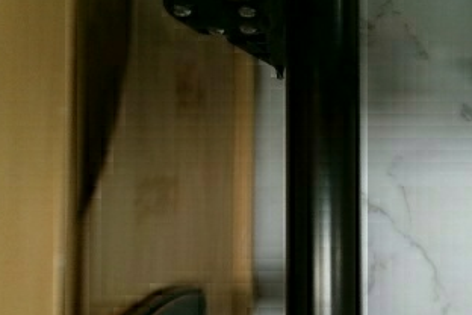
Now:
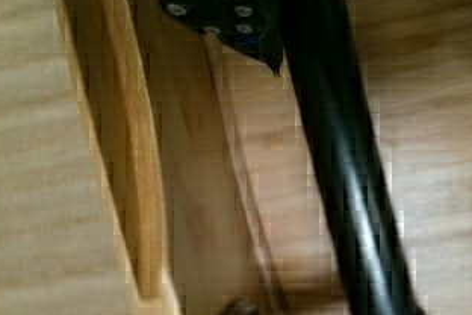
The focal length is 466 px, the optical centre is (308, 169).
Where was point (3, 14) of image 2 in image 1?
out of view
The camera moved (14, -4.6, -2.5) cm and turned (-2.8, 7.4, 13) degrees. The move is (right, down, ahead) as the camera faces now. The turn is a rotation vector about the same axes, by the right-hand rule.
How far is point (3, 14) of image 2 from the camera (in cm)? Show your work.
In image 1: out of view, so can't triangulate
Depth by eye ≈ 23.1 cm
